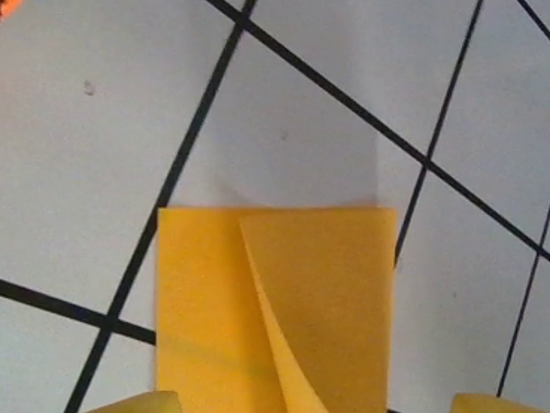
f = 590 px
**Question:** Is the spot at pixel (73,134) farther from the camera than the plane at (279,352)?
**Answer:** no

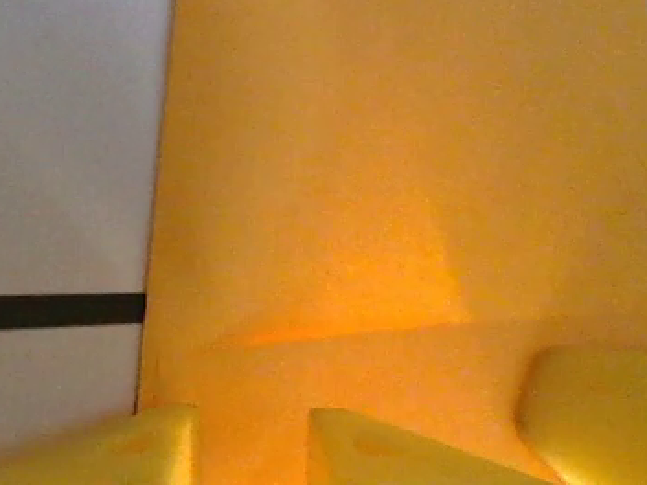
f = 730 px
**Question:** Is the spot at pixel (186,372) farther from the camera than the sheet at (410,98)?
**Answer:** no

